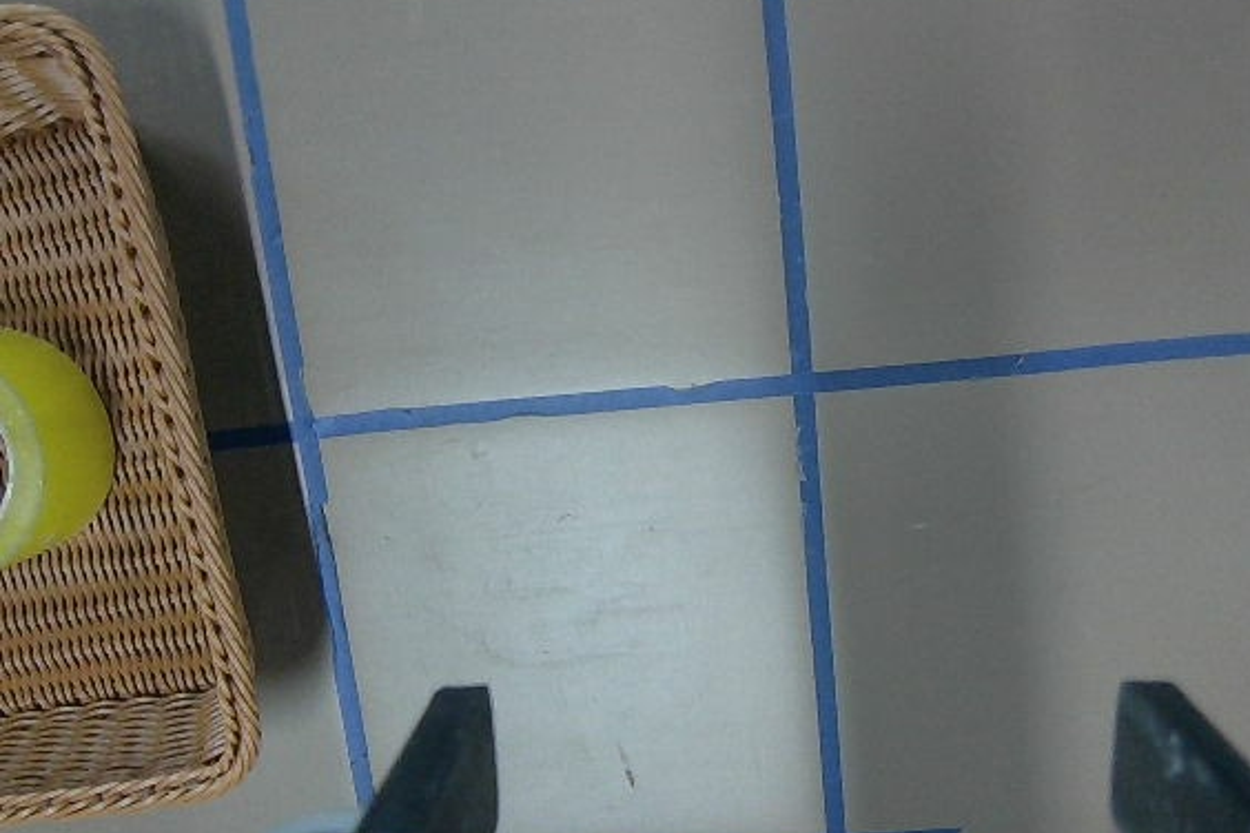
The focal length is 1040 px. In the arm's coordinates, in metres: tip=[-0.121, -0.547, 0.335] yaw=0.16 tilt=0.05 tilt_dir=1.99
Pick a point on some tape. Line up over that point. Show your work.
Tape: pixel (56, 435)
Spot straight below the gripper: (776, 429)
Error right in the image ~ -0.314 m
Error up in the image ~ 0.009 m
Image right, in the arm's axes = (cos(yaw), sin(yaw)) = (cos(0.16), sin(0.16)) = (0.987, 0.159)
Image up, in the arm's axes = (-sin(yaw), cos(yaw)) = (-0.159, 0.987)
Move = error right * image right + error up * image up = -0.314 * (0.987, 0.159) + 0.009 * (-0.159, 0.987) = (-0.311, -0.041) m
Goal = tip + move = (-0.121, -0.547) + (-0.311, -0.041) = (-0.432, -0.588) m
Distance to move = sqrt((-0.311)**2 + (-0.041)**2) = 0.314 m
Lined up before the move (within 0.02 m)? 0.314 >= 0.02, so no
